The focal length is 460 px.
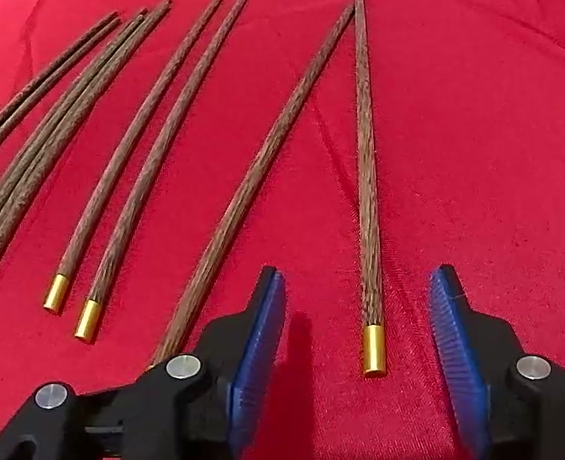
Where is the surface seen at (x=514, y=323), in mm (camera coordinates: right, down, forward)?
(75, 33, 135)

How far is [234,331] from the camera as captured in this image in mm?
96

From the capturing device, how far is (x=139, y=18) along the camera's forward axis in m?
0.306

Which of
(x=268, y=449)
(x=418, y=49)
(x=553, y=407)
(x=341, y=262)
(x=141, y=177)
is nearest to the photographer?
(x=553, y=407)

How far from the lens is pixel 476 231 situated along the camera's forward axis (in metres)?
0.158

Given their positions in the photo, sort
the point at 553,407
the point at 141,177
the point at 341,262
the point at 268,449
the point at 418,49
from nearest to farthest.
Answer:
the point at 553,407
the point at 268,449
the point at 341,262
the point at 141,177
the point at 418,49

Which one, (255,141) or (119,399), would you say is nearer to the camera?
(119,399)

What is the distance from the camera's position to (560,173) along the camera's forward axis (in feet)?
0.534

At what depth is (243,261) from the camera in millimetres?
171

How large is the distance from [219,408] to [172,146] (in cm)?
16.2

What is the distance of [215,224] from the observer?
183 mm

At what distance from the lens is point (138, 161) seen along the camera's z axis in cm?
21.4

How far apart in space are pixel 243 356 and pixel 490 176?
13.2 centimetres

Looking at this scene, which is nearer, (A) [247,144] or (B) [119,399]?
(B) [119,399]

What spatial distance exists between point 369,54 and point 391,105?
4.5cm

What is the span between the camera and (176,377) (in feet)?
0.264

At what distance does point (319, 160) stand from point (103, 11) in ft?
0.895

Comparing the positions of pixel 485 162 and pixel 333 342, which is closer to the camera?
pixel 333 342

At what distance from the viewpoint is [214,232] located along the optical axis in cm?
18.1

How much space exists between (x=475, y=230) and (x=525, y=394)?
0.099 metres

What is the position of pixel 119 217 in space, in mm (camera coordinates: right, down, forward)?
(-71, -4, 188)

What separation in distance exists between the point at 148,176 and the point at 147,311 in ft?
0.214

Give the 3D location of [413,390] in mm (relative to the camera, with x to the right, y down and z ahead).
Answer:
(39, 51, 131)
